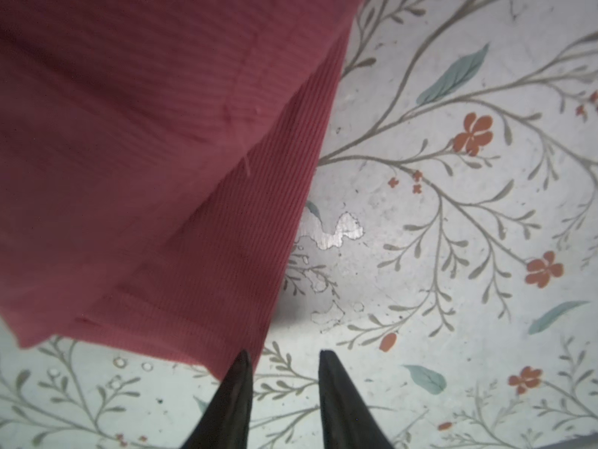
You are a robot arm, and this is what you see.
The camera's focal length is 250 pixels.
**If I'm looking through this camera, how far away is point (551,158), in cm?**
About 10.6 centimeters

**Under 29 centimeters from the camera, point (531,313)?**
Yes

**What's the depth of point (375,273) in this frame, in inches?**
About 4.4 inches

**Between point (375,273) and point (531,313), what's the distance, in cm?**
About 8.6 centimeters

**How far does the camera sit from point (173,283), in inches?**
About 3.7 inches

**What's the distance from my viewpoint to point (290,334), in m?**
About 0.116 meters

